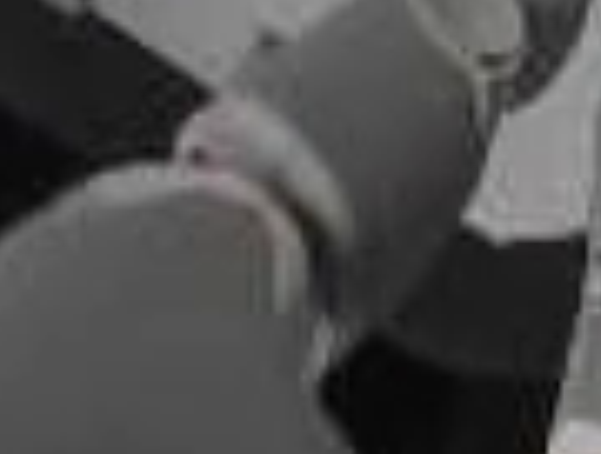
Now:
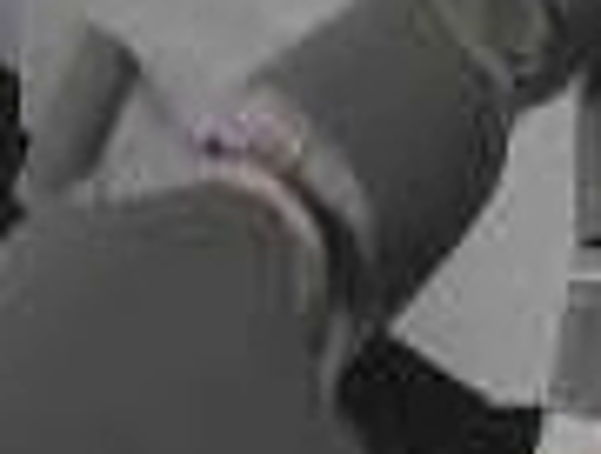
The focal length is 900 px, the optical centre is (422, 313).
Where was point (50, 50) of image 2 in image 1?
out of view
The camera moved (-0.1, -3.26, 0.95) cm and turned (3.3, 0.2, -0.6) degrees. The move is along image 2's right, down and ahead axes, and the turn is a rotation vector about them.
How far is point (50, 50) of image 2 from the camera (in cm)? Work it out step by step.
Match in image 1: out of view, so can't triangulate
Depth ≈ 21.8 cm
